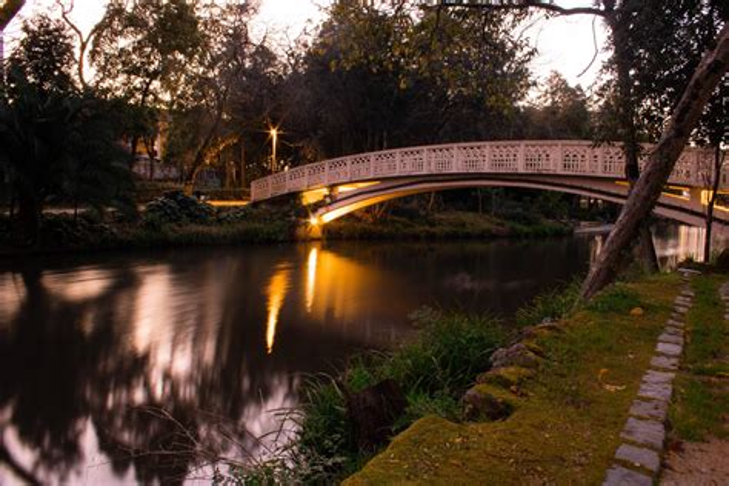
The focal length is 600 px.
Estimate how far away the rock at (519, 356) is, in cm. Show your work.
Endpoints: (489, 358), (542, 357)
Real size ≈ 32.1 cm
Size in the image = √((542 − 489)² + (358 − 357)²) = 53 px
Depth = focal length × real size ÷ size in the image = 600 × 32.1 ÷ 53 = 363.4 cm
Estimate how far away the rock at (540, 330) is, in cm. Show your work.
Endpoints: (521, 331), (564, 321)
Real size ≈ 31.5 cm
Size in the image = √((564 − 521)² + (331 − 321)²) = 44 px
Depth = focal length × real size ÷ size in the image = 600 × 31.5 ÷ 44 = 429.5 cm
